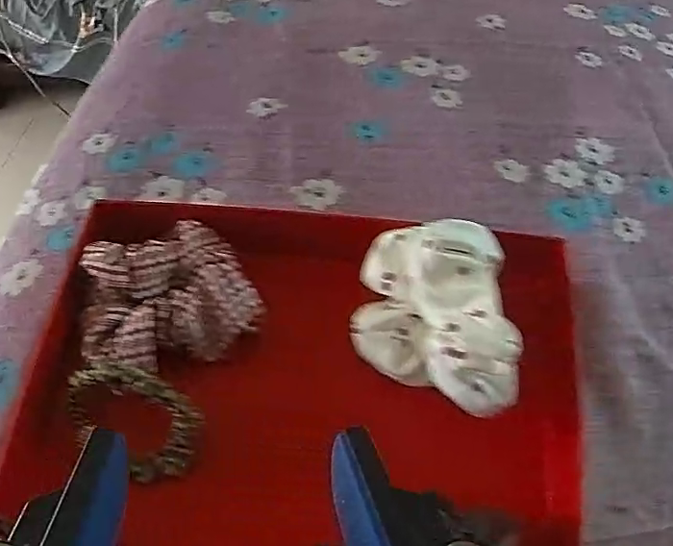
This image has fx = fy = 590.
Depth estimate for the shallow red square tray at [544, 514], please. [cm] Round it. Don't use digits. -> Twenty-three centimetres.
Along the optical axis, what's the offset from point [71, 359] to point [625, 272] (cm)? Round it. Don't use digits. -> Five centimetres.
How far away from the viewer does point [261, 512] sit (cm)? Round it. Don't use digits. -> Twenty-three centimetres.
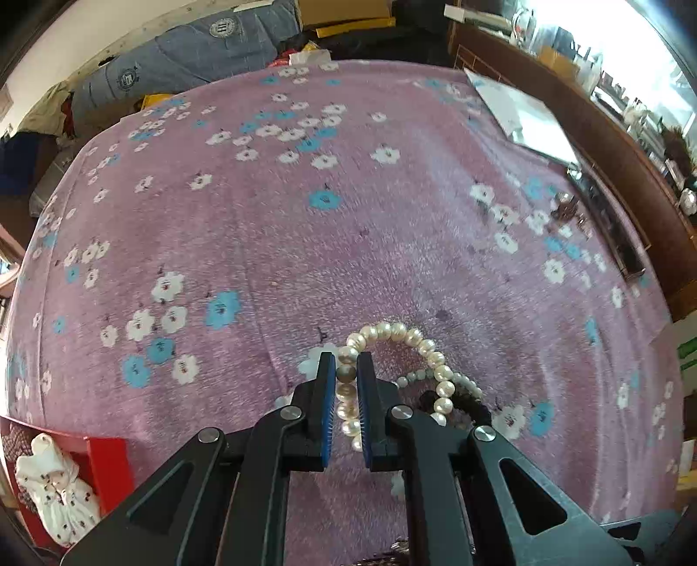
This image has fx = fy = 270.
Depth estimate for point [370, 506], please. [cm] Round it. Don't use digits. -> Eleven centimetres.
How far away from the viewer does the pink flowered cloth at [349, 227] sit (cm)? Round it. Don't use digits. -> Eighteen centimetres.
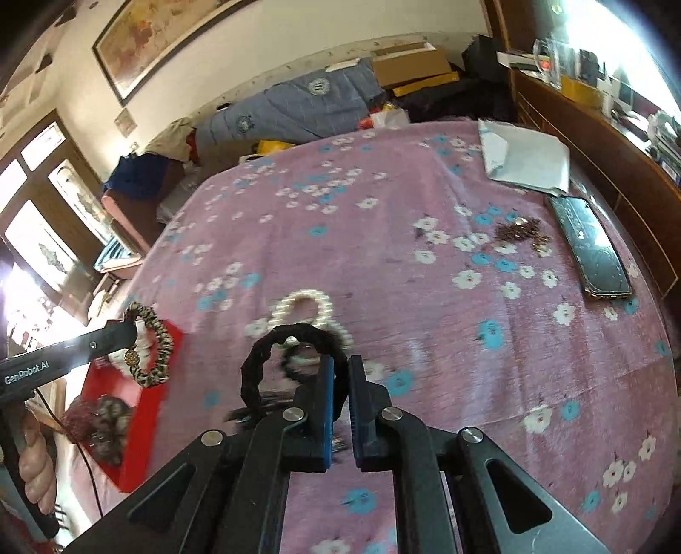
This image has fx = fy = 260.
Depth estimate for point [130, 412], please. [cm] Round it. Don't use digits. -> Twenty-three centimetres.
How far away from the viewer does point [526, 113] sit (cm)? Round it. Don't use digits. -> Fifty-nine centimetres.
